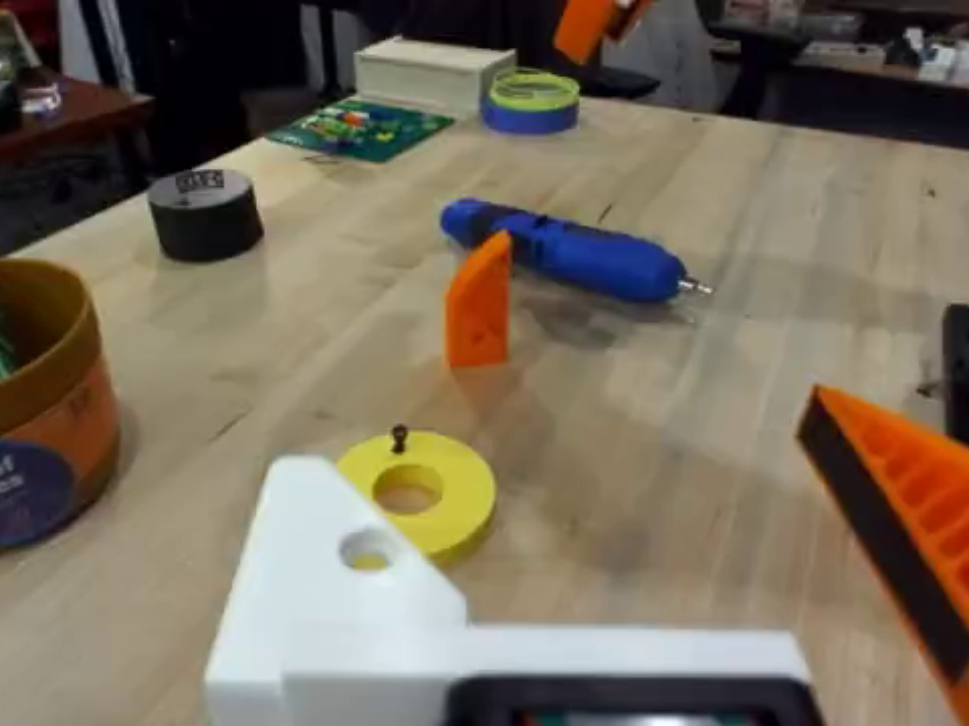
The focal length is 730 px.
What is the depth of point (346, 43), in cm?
267.7
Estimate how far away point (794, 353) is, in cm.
50.1
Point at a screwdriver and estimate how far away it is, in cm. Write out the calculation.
Position in the image: (612, 263)
Edges: (443, 216), (712, 291)
Size in pixels = √((712 − 443)² + (291 − 216)²) = 279 px
True size ≈ 22.4 cm
Distance = focal length × true size / size in pixels = 730 × 22.4 / 279 = 58.6 cm
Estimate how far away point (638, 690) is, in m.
0.095
